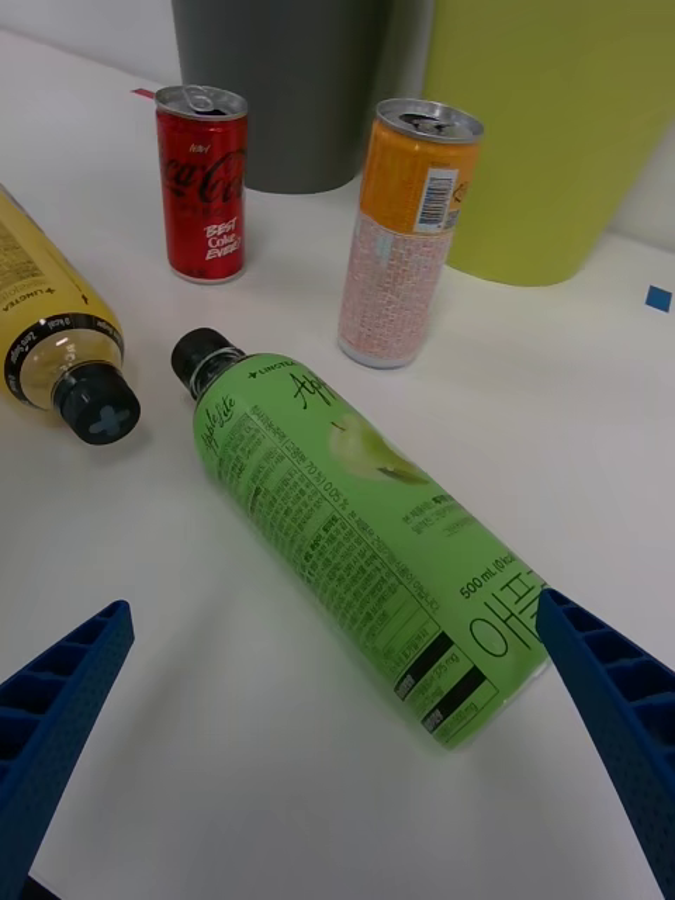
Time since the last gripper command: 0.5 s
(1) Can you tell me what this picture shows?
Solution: A gripper with blue fingers is near some drink bottles and cans on a white surface, with a dark gray container and a yellow-green one behind them.
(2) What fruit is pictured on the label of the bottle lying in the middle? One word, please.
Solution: Apple
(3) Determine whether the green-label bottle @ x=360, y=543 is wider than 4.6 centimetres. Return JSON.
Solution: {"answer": true}
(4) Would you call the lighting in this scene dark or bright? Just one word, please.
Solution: Bright
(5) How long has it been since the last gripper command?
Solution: It has been 0.5 s since the last gripper command.
